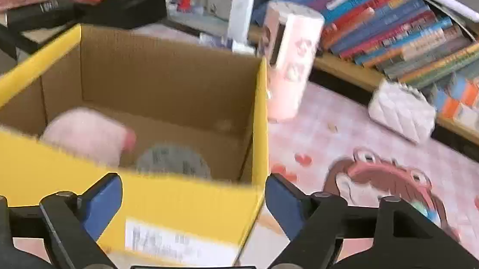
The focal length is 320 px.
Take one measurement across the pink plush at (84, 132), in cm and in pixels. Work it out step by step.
Actual size ≈ 6.6 cm
Endpoints: (53, 119), (126, 150)
Size in pixels = √((126 - 53)² + (150 - 119)²) = 79 px
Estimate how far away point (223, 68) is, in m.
0.373
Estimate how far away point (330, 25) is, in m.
0.613
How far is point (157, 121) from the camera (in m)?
0.429
